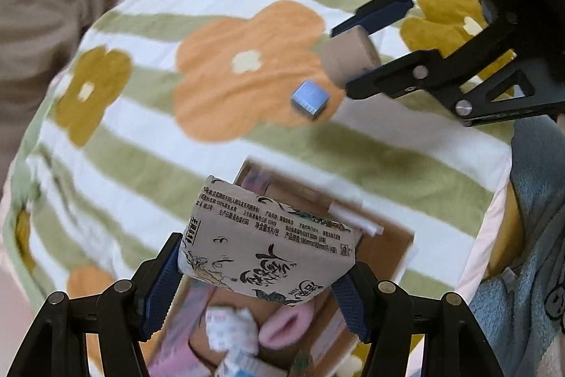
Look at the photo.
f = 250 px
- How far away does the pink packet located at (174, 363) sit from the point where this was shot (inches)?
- I'd say 10.3 in.
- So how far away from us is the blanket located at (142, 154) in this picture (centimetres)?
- Its depth is about 39.0 cm.
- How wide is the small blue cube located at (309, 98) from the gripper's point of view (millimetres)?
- I'd estimate 44 mm.
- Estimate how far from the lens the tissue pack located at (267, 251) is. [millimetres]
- About 80 mm from the camera.
